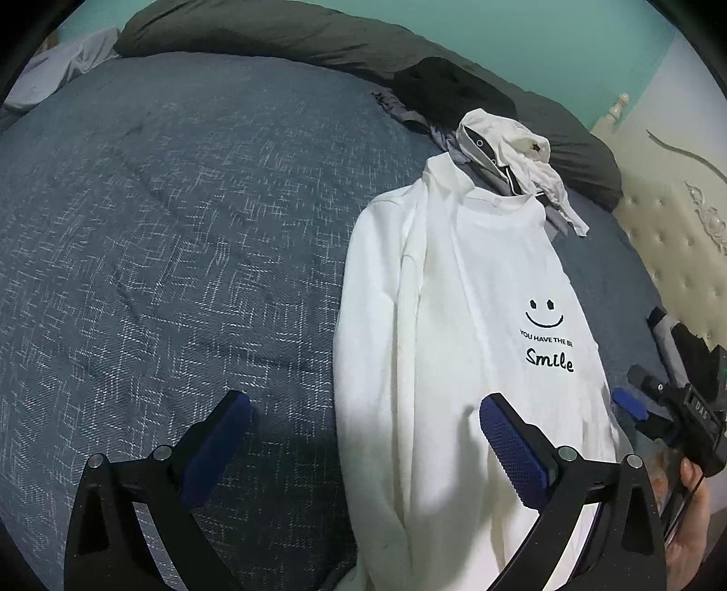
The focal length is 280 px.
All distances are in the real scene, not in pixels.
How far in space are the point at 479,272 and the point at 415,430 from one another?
150 mm

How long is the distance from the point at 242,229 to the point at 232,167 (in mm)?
79

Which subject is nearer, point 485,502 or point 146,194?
point 485,502

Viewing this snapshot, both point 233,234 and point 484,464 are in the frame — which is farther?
point 233,234

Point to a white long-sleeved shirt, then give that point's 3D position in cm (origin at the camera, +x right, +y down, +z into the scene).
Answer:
(454, 328), at (5.4, 1.1, 16.3)

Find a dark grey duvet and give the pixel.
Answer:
(272,32)

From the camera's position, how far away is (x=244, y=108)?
26.1 cm

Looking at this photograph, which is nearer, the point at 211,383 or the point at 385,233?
the point at 211,383

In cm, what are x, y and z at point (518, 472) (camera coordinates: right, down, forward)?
(5.2, 5.5, 7.1)

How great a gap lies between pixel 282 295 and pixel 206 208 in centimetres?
9.0

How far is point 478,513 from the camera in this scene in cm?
10.3

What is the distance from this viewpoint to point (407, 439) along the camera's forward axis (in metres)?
0.122

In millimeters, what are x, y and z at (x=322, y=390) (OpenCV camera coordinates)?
(-22, 43, 141)

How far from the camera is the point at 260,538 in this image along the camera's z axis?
0.090 metres

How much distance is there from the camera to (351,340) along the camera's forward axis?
0.462 feet

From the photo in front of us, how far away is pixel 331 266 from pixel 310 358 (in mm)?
64

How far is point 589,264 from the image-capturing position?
40.6 centimetres

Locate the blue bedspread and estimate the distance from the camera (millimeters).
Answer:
(181, 227), 150 millimeters

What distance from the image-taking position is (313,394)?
0.139 meters

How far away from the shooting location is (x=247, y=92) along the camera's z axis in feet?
0.960

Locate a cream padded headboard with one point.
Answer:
(672, 237)
